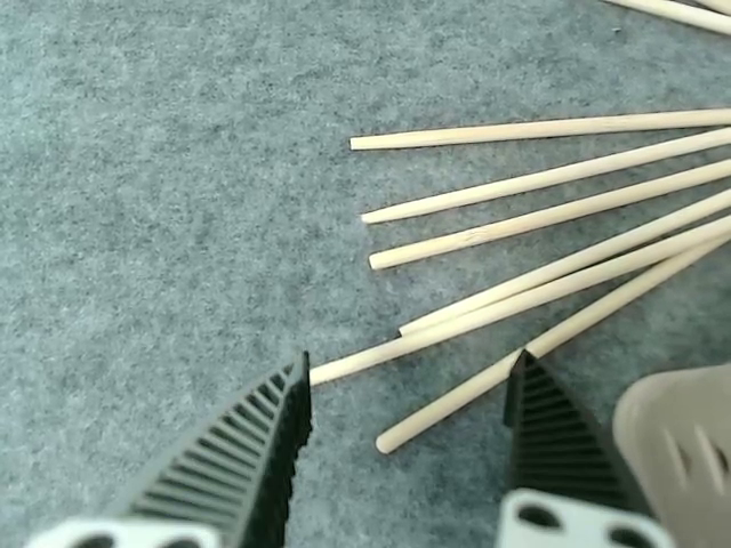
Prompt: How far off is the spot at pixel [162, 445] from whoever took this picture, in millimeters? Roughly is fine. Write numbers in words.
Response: one hundred forty-six millimetres

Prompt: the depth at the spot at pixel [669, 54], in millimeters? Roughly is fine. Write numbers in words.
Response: one hundred seventy-six millimetres

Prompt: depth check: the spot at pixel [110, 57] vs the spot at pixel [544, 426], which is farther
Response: the spot at pixel [110, 57]

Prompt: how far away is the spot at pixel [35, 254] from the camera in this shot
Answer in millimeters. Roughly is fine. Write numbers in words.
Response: one hundred sixty-three millimetres

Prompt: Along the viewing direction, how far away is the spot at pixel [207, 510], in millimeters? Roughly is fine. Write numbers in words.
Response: seventy-nine millimetres

